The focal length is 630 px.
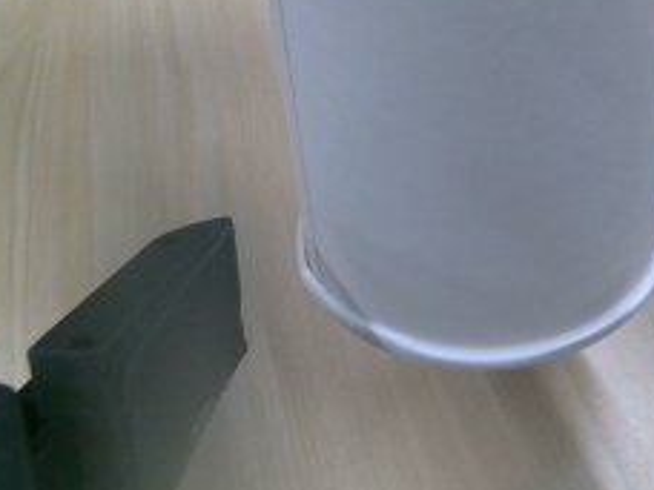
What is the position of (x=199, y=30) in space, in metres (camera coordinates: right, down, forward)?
(-0.055, -0.095, 0.281)

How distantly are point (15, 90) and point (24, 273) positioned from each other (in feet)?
0.327

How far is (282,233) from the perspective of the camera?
0.205 m

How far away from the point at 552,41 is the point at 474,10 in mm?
11

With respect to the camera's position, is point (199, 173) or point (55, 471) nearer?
point (55, 471)

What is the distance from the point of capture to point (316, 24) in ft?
0.271

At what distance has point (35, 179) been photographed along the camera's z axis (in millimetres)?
243

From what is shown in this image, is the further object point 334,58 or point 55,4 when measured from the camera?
point 55,4

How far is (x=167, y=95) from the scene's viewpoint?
0.846 ft

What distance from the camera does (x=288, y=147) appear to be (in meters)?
0.228

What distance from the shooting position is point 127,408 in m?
0.070

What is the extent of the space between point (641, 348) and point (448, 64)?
117 millimetres

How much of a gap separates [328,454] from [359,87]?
107 mm

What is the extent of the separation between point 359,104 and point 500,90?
0.020 m

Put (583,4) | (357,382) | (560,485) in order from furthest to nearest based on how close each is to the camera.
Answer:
(357,382) → (560,485) → (583,4)

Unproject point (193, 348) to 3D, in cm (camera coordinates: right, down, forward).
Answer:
(-1.7, 1.3, 8.5)

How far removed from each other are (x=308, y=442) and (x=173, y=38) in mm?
192

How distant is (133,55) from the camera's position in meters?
0.278

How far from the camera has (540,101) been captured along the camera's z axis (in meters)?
0.078

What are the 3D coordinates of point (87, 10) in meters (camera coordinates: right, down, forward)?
(-0.110, -0.110, 0.305)

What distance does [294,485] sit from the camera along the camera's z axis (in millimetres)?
159

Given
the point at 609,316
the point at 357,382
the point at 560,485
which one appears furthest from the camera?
the point at 357,382

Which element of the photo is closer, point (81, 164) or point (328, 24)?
point (328, 24)
